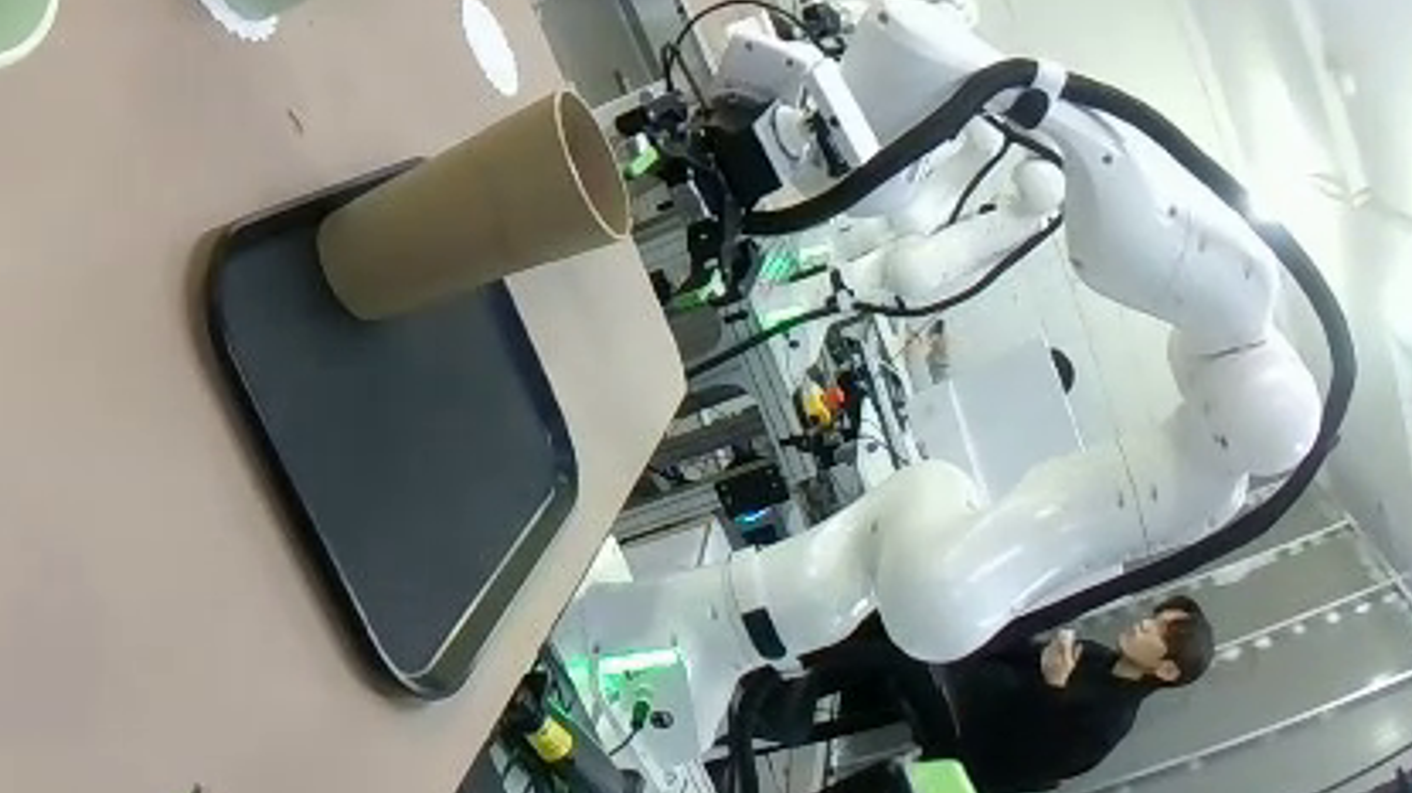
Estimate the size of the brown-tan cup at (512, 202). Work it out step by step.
Real size ~ 16.8 cm
Edges: (334, 292), (611, 153)
Apparent size = sqrt((611 - 334)**2 + (292 - 153)**2) = 310 px
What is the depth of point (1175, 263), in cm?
77.8
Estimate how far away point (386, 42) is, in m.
0.83
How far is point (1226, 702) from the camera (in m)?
4.15
